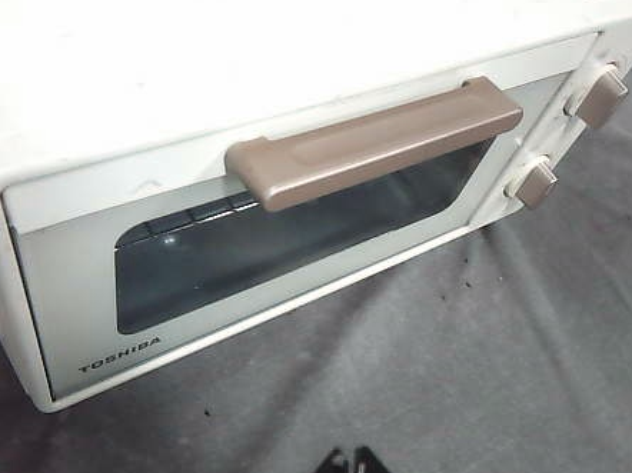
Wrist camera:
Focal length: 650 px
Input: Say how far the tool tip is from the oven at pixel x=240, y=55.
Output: Around 165 mm, I'd say.
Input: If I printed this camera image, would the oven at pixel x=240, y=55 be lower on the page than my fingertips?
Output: No.
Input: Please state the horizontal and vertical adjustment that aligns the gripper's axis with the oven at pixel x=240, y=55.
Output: It's 41 mm to the left and 77 mm up.
